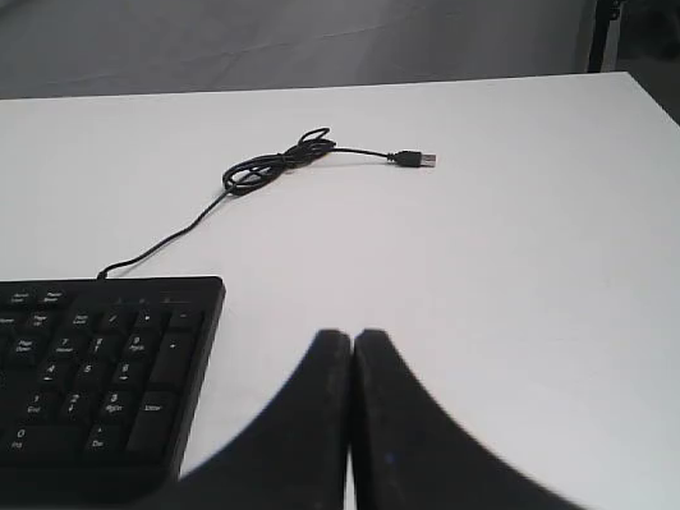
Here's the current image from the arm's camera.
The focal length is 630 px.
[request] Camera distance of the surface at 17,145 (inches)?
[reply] 22.1
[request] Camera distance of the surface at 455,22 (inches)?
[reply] 41.6
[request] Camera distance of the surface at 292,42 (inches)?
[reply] 43.0
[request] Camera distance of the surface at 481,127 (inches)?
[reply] 22.1
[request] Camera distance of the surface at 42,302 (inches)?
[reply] 13.5
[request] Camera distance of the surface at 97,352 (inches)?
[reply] 12.2
